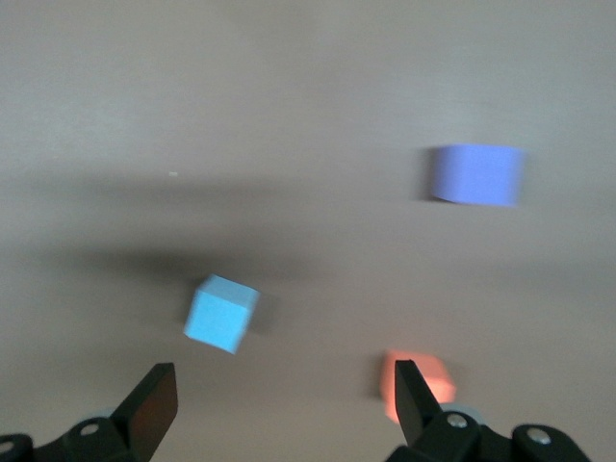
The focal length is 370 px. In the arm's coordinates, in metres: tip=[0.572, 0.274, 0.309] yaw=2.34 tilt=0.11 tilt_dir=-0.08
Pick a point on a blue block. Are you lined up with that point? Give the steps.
Blue block: pixel (222, 312)
Spot straight below the gripper: (318, 235)
Error right in the image ≈ -0.103 m
Error up in the image ≈ -0.074 m
Image right, in the arm's axes = (cos(yaw), sin(yaw)) = (cos(2.34), sin(2.34)) = (-0.696, 0.718)
Image up, in the arm's axes = (-sin(yaw), cos(yaw)) = (-0.718, -0.696)
Move = error right × image right + error up × image up = -0.103 × (-0.696, 0.718) + (-0.074) × (-0.718, -0.696) = (0.125, -0.022) m
Target = tip + move = (0.572, 0.274) + (0.125, -0.022) = (0.697, 0.252) m
Length of the move = √(0.125² + (-0.022)²) = 0.127 m
Lined up (within 0.02 m)? 0.127 ≥ 0.02, so no
